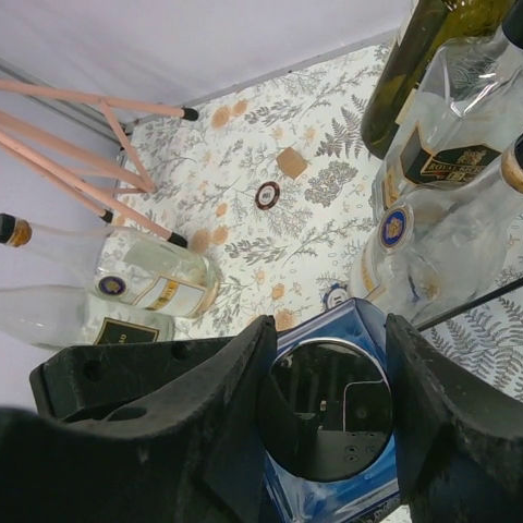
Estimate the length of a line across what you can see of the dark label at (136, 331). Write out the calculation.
Actual size ≈ 7.1 cm
Opposite edges: (100, 331), (158, 331)
Size in pixels = 158 - 100 = 58 px
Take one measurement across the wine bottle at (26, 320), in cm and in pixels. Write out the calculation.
Actual size ≈ 6.2 cm
Opposite edges: (25, 341), (29, 287)
Size in pixels = √((29 - 25)² + (341 - 287)²) = 54 px
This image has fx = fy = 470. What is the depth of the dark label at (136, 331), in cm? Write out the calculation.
Distance = focal length · actual size / size in pixels = 470 · 7.1 / 58 = 57.5 cm
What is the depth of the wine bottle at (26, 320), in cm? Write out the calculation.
Distance = focal length · actual size / size in pixels = 470 · 6.2 / 54 = 54.0 cm
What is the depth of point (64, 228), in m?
0.85
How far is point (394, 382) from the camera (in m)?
0.11
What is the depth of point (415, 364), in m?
0.10
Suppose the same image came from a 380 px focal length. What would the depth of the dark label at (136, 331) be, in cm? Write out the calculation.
Distance = focal length · actual size / size in pixels = 380 · 7.1 / 58 = 46.5 cm
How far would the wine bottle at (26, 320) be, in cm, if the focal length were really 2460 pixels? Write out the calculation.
Distance = focal length · actual size / size in pixels = 2460 · 6.2 / 54 = 282.4 cm
